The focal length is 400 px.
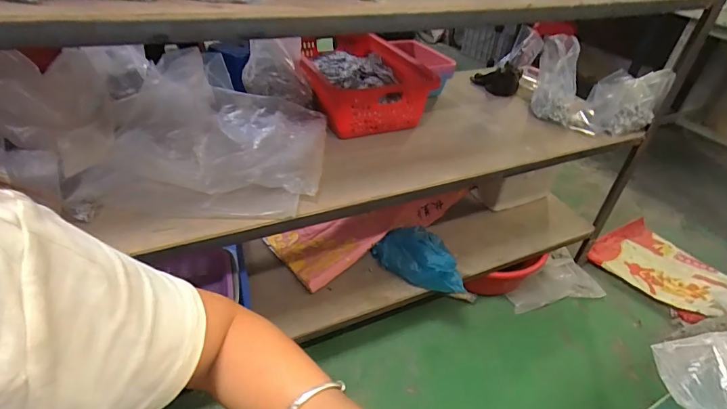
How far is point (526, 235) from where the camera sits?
52.39 inches

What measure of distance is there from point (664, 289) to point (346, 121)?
129.3cm

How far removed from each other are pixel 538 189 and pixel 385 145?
0.670 meters

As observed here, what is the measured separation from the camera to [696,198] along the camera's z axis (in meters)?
1.776

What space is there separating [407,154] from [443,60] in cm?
36.7

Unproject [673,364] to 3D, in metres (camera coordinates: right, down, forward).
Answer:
(0.298, 0.154, 0.382)

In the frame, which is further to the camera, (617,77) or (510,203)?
(510,203)

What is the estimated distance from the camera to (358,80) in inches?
43.17

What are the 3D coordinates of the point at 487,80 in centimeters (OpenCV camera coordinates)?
(40.5, -40.5, 130.5)

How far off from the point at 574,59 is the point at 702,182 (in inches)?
47.81

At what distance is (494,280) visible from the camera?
4.191 ft

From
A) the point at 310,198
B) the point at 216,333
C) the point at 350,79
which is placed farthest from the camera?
the point at 350,79

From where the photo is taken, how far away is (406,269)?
115.4cm

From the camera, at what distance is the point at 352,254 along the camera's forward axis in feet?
3.756

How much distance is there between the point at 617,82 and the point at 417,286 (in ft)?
2.640

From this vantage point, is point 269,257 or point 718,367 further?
point 269,257

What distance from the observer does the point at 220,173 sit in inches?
32.45

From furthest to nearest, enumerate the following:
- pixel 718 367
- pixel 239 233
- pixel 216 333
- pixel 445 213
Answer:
pixel 445 213, pixel 239 233, pixel 718 367, pixel 216 333

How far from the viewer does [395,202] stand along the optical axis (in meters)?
0.865

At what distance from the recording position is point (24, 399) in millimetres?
179

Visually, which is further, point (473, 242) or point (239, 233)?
point (473, 242)

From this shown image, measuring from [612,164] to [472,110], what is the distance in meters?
1.390

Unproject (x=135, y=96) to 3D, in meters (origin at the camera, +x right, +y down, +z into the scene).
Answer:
(-0.493, -0.233, 0.857)
